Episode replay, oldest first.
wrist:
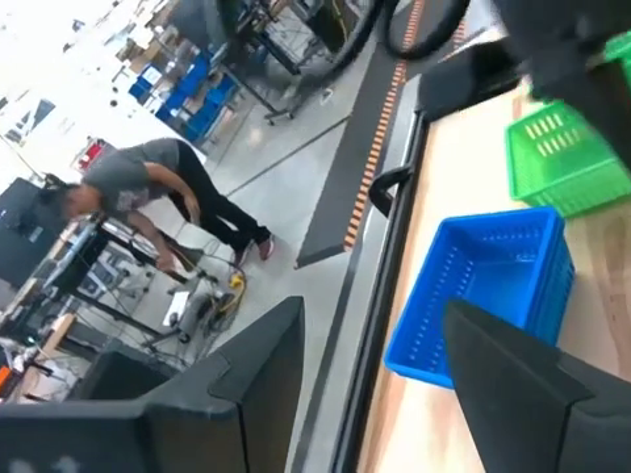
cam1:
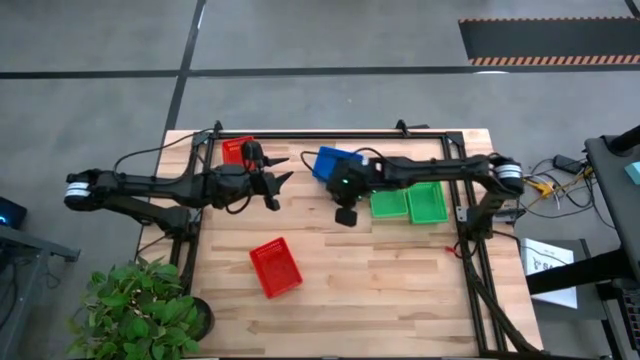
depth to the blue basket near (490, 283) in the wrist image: 0.40 meters
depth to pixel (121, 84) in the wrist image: 4.73 meters
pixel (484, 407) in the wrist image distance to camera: 0.08 meters
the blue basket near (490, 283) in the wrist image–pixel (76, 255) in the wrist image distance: 3.15 meters
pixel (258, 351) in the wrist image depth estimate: 0.07 meters
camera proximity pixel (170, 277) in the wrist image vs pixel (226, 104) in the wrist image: pixel (170, 277) in the wrist image
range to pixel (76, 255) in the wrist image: 2.98 meters
